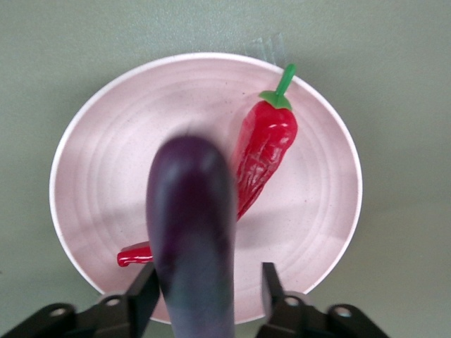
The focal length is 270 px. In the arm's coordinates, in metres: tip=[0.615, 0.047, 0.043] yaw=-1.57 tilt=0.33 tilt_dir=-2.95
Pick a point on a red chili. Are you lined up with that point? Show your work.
Red chili: at (268, 130)
Spot straight below the gripper: (210, 275)
Offset right in the image ≈ 0.035 m
Offset up in the image ≈ 0.084 m
Image right, in the arm's axes = (cos(yaw), sin(yaw)) = (cos(-1.57), sin(-1.57)) = (0.001, -1.000)
Image up, in the arm's axes = (-sin(yaw), cos(yaw)) = (1.000, 0.001)
Move = offset right * image right + offset up * image up = 0.035 * (0.001, -1.000) + 0.084 * (1.000, 0.001) = (0.084, -0.035) m
Target = tip + move = (0.615, 0.047) + (0.084, -0.035) = (0.699, 0.012) m
Distance to move = sqrt(0.084^2 + (-0.035)^2) = 0.091 m
Lined up (within 0.02 m)? 0.091 >= 0.02, so no
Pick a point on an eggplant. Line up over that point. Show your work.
Eggplant: at (192, 200)
Spot straight below the gripper: (210, 275)
Offset right in the image ≈ -0.006 m
Offset up in the image ≈ 0.066 m
Image right, in the arm's axes = (cos(yaw), sin(yaw)) = (cos(-1.57), sin(-1.57)) = (0.001, -1.000)
Image up, in the arm's axes = (-sin(yaw), cos(yaw)) = (1.000, 0.001)
Move = offset right * image right + offset up * image up = -0.006 * (0.001, -1.000) + 0.066 * (1.000, 0.001) = (0.066, 0.006) m
Target = tip + move = (0.615, 0.047) + (0.066, 0.006) = (0.681, 0.053) m
Distance to move = sqrt(0.066^2 + 0.006^2) = 0.066 m
Lined up before moving (within 0.02 m)? 0.066 >= 0.02, so no
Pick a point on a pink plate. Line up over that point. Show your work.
Pink plate: at (299, 224)
Spot straight below the gripper: (210, 275)
Offset right in the image ≈ 0.067 m
Offset up in the image ≈ 0.004 m
Image right, in the arm's axes = (cos(yaw), sin(yaw)) = (cos(-1.57), sin(-1.57)) = (0.001, -1.000)
Image up, in the arm's axes = (-sin(yaw), cos(yaw)) = (1.000, 0.001)
Move = offset right * image right + offset up * image up = 0.067 * (0.001, -1.000) + 0.004 * (1.000, 0.001) = (0.004, -0.067) m
Target = tip + move = (0.615, 0.047) + (0.004, -0.067) = (0.619, -0.020) m
Distance to move = sqrt(0.004^2 + (-0.067)^2) = 0.067 m
Lined up before moving (within 0.02 m)? 0.067 >= 0.02, so no
